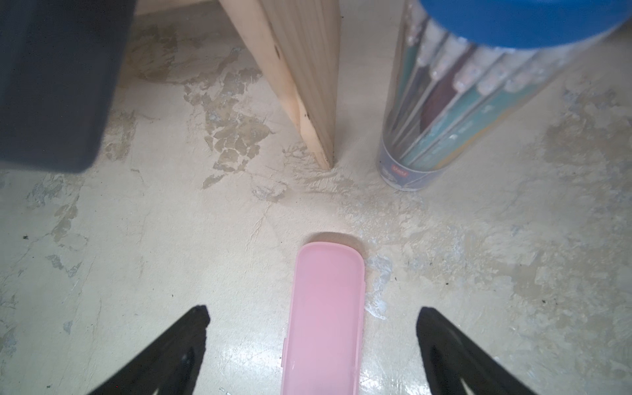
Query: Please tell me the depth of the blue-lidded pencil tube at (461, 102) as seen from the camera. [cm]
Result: About 9 centimeters.
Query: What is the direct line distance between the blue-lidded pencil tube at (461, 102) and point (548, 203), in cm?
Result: About 22 centimeters.
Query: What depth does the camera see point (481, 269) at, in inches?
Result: About 9 inches.
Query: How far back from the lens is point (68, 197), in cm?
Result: About 36 centimeters.
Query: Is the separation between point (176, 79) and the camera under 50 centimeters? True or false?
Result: True.
